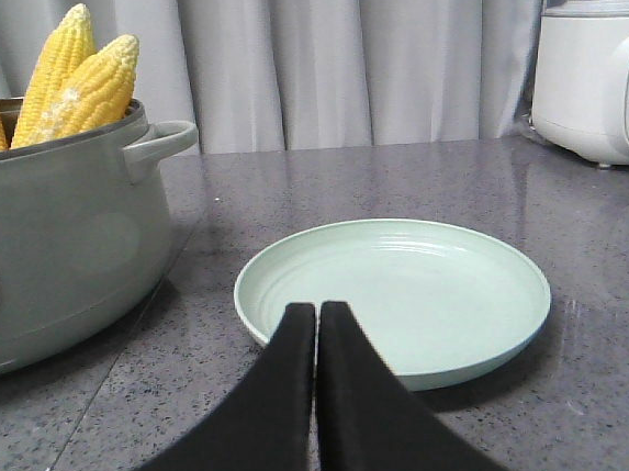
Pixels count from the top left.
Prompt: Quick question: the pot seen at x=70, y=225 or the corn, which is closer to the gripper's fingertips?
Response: pot

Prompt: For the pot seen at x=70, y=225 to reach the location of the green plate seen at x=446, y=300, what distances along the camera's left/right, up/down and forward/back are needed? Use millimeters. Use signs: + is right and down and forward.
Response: 222, 51, 55

